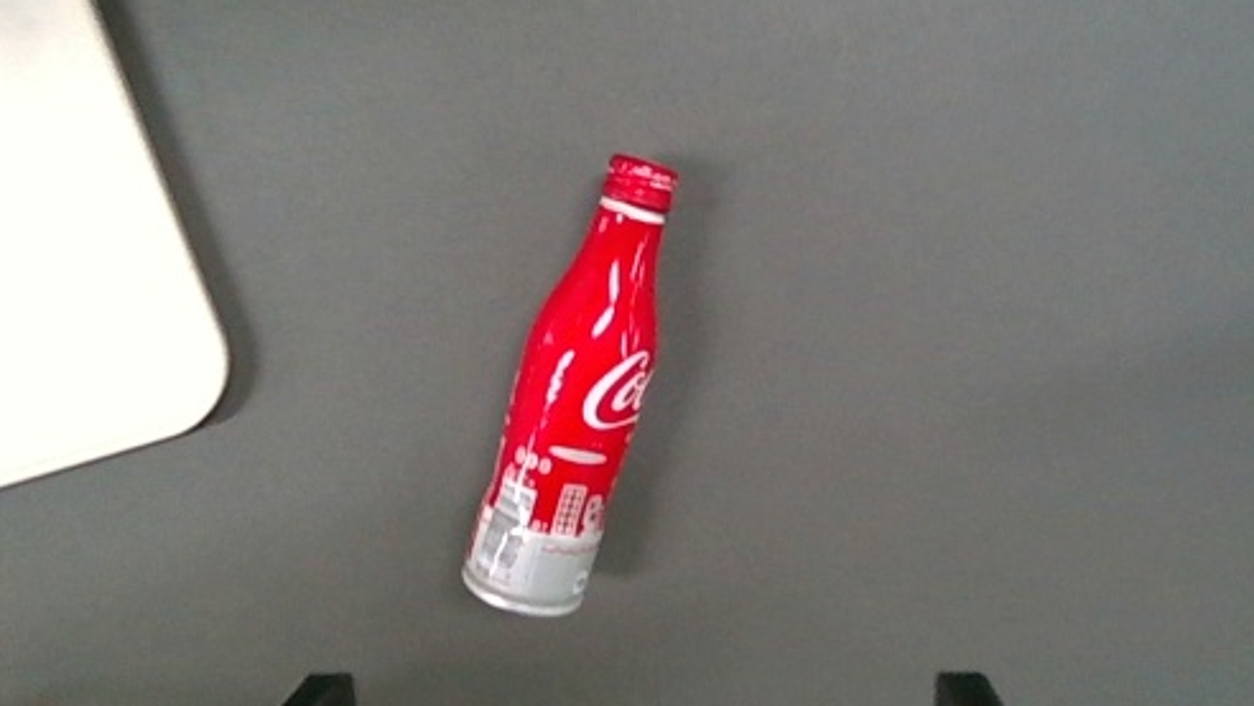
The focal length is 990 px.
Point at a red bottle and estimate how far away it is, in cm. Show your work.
Pixel: (592, 342)
Opposite edges: (511, 611), (648, 165)
Size in pixels = √((648 − 511)² + (611 − 165)²) = 467 px
Actual size ≈ 18.1 cm
Distance from the camera = focal length × actual size / size in pixels = 990 × 18.1 / 467 = 38.4 cm
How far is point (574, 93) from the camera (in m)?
0.409
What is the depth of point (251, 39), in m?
0.401
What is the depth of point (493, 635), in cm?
44.8
